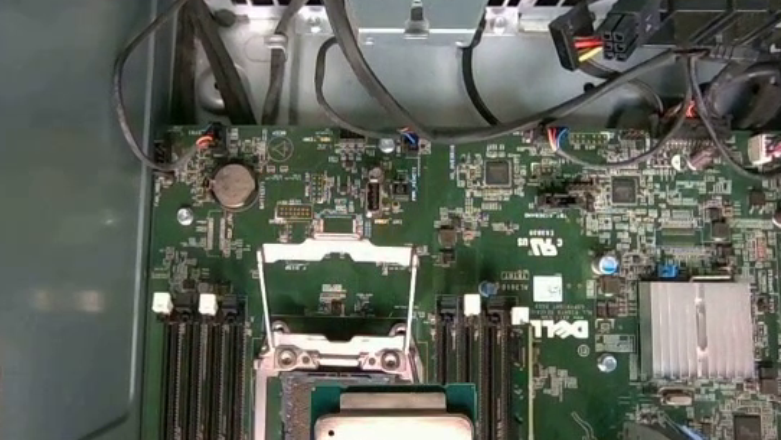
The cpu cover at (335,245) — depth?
about 26.3 cm
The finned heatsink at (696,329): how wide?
about 4.6 cm
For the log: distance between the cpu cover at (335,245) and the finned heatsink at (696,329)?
about 16.2 cm
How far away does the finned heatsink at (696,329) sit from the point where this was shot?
about 24.5 cm
